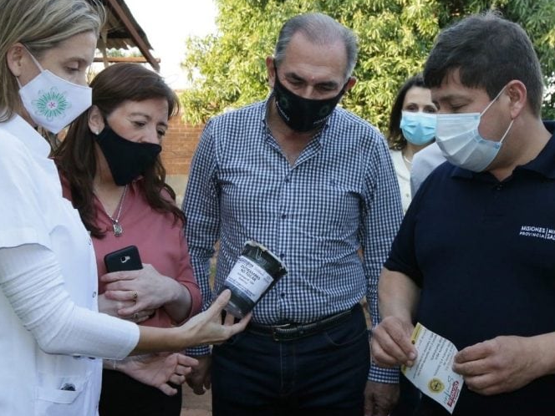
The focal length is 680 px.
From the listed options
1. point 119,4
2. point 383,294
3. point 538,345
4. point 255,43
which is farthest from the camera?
point 255,43

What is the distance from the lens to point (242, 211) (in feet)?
9.57

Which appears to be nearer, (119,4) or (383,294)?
(383,294)

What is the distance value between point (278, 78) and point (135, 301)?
3.67 feet

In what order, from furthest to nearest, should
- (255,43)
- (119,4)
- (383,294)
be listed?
(255,43) > (119,4) > (383,294)

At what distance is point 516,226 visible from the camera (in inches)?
81.3

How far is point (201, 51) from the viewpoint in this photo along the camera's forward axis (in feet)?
47.8

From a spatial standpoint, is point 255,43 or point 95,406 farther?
point 255,43

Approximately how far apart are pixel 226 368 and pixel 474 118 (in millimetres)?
1476

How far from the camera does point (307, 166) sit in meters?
2.94

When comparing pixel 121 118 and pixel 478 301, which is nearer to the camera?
pixel 478 301

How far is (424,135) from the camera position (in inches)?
167

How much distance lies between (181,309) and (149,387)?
1.05ft

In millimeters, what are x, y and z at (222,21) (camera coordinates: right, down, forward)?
(-1123, -3832, 14005)

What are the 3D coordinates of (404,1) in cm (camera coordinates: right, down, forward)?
(224, -366, 1204)

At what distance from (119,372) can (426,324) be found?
1176 millimetres

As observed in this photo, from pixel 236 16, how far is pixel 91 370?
1228 cm

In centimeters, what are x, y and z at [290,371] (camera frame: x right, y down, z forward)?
(5, 67, 281)

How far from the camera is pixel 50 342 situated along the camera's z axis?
1859 millimetres

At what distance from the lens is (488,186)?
2.23 metres

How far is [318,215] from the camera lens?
2.88 meters

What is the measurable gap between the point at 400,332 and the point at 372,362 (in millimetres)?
835

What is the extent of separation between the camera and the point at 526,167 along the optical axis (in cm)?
210
